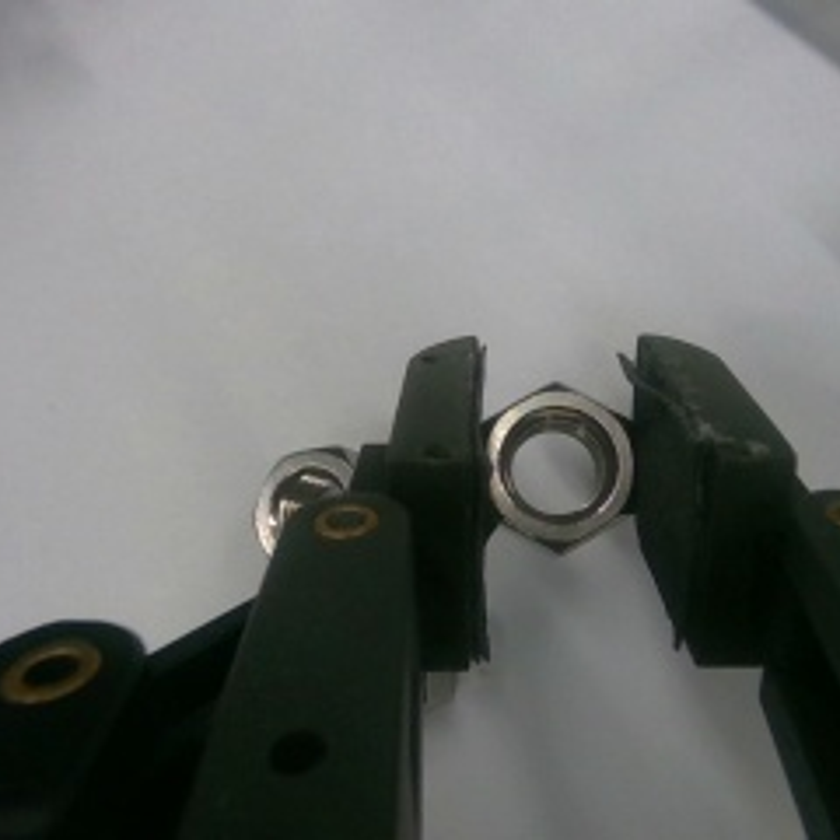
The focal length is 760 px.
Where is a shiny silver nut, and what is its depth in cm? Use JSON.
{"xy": [551, 411], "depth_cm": 9.9}
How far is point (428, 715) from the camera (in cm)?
11.9
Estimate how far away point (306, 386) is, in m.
0.142
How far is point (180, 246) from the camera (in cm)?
16.1
